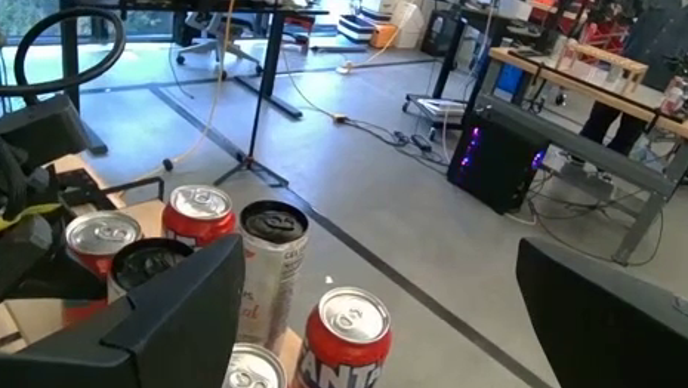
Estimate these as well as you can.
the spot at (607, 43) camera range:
120.1in
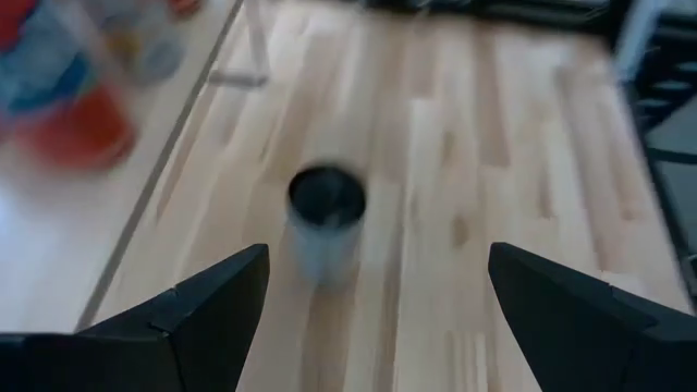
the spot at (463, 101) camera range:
19.9in
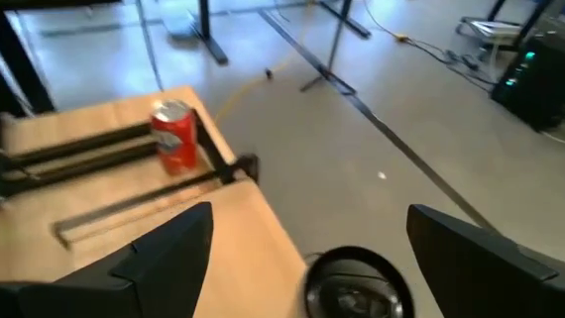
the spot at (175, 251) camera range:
3.0in
